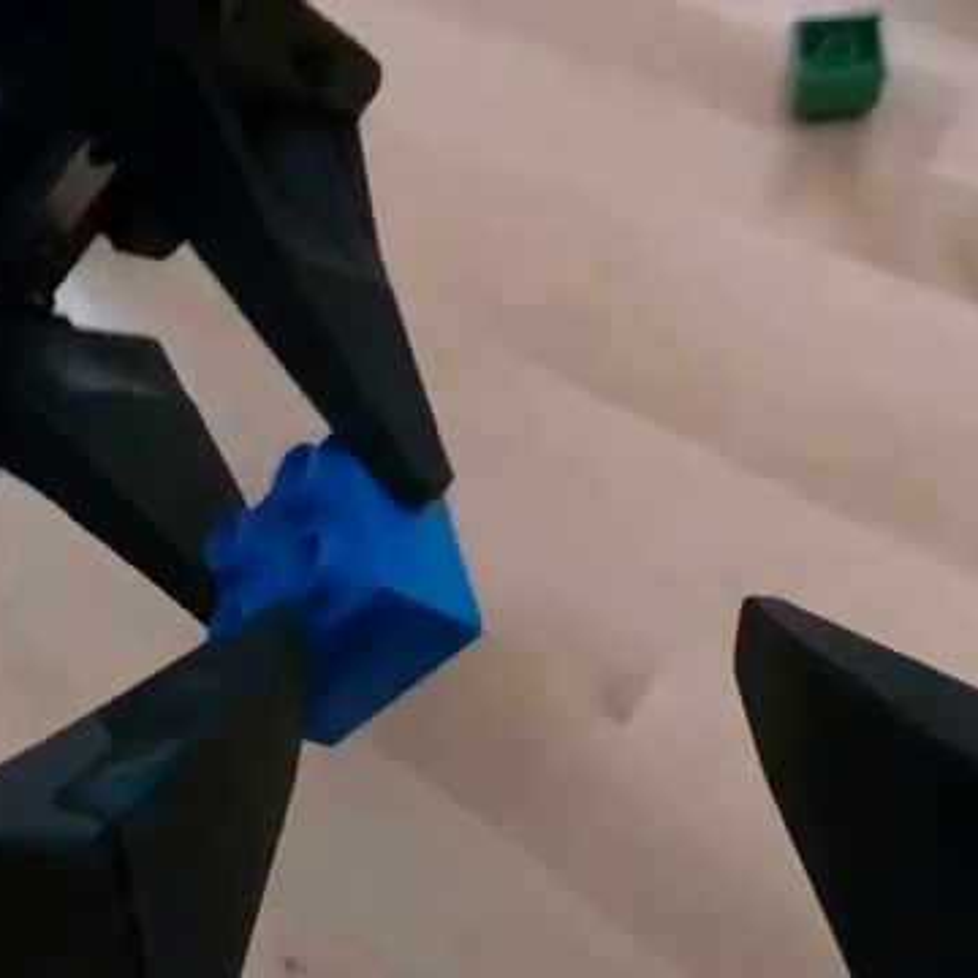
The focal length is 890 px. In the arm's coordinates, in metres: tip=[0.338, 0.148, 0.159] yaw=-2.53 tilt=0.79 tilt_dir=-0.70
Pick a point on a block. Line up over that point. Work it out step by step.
Block: pixel (357, 582)
Going straight down, the gripper lands at: (636, 767)
Gap right in the image ≈ -0.021 m
Gap up in the image ≈ 0.006 m
Image right, in the arm's axes = (cos(yaw), sin(yaw)) = (cos(-2.53), sin(-2.53)) = (-0.819, -0.574)
Image up, in the arm's axes = (-sin(yaw), cos(yaw)) = (0.574, -0.819)
Move = gap right × image right + gap up × image up = -0.021 × (-0.819, -0.574) + 0.006 × (0.574, -0.819) = (0.021, 0.007) m
New position = tip + move = (0.338, 0.148) + (0.021, 0.007) = (0.359, 0.155) m
Length of the move = √(0.021² + 0.007²) = 0.022 m
Lined up already (within 0.02 m)? 0.022 ≥ 0.02, so no
